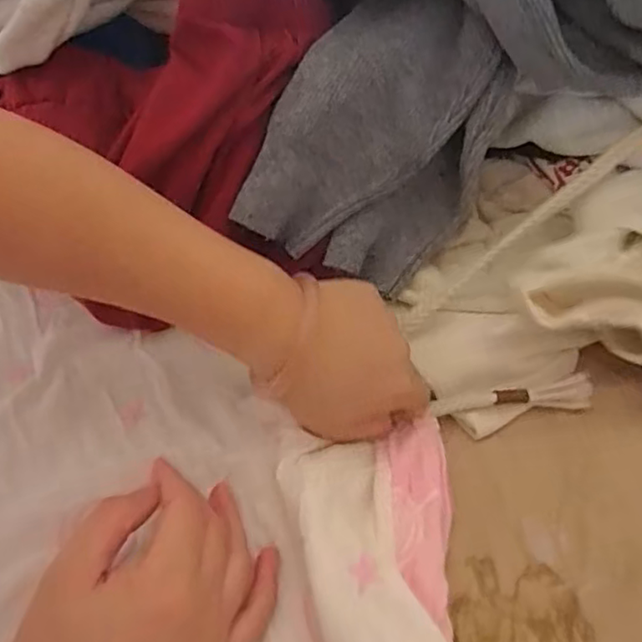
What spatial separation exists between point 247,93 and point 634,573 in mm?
342

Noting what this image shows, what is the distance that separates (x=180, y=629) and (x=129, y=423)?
0.143 m

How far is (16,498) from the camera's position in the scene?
357 mm

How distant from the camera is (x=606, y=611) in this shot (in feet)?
1.102

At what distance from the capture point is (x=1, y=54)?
365mm

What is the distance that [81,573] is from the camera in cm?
27.8

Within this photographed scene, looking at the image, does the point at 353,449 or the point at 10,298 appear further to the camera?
the point at 10,298

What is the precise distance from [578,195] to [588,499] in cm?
18.6

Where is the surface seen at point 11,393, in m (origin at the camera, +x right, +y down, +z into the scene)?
(-0.191, 0.041, 0.398)

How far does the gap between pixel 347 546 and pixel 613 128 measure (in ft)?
1.055

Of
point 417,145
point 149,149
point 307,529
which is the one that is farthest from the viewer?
point 417,145

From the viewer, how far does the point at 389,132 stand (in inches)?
15.89

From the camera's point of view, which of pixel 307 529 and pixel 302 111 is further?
pixel 302 111

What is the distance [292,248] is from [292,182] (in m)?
0.047

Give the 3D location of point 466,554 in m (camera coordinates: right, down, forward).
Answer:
(0.075, 0.117, 0.353)

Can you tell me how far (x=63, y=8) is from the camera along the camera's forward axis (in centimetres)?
33.9

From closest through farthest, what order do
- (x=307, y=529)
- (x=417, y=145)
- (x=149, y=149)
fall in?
1. (x=307, y=529)
2. (x=149, y=149)
3. (x=417, y=145)

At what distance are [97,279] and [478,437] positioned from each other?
9.35 inches

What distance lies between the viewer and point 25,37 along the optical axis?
34.8 centimetres

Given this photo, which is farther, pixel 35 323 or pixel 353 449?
pixel 35 323

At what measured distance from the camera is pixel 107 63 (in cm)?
41.0

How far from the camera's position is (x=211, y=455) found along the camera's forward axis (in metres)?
0.373

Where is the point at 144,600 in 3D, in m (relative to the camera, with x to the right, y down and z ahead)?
(-0.071, 0.107, 0.272)
